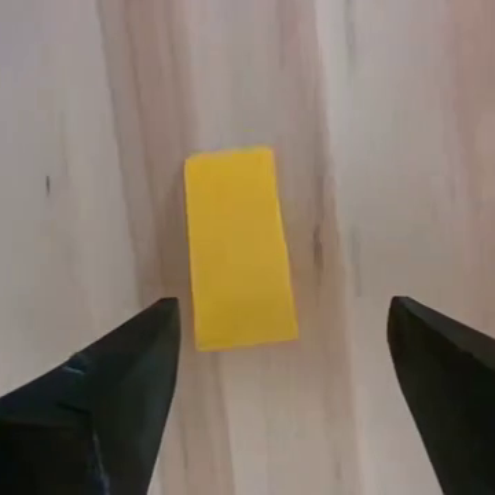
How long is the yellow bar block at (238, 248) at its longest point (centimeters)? About 6.4cm, I think.
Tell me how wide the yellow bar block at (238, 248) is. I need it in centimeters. Close to 3.0cm.
